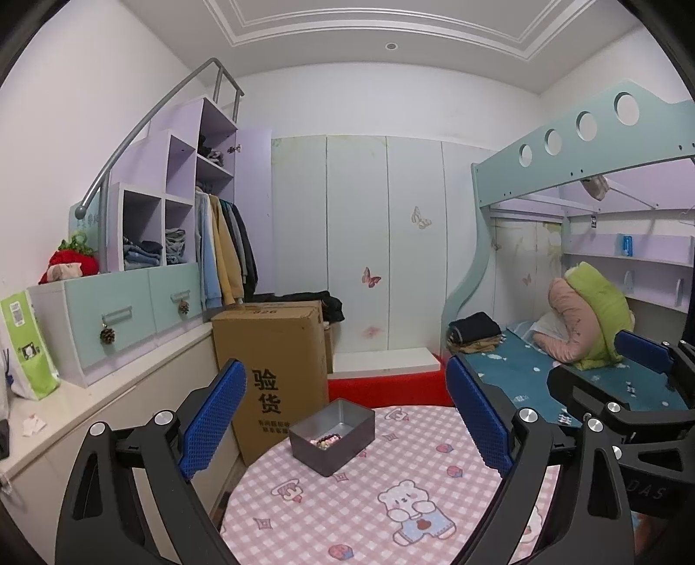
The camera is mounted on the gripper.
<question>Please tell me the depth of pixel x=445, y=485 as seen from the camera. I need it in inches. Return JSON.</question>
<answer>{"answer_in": 12.8}</answer>
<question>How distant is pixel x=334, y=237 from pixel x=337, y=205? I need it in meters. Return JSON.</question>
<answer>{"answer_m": 0.211}</answer>
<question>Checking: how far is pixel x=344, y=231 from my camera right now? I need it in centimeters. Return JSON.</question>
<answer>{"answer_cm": 169.5}</answer>
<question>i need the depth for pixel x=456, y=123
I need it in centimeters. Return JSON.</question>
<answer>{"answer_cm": 159.3}</answer>
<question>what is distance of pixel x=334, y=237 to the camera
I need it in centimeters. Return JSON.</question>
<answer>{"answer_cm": 170.0}</answer>
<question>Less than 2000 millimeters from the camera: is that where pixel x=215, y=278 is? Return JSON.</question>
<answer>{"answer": true}</answer>
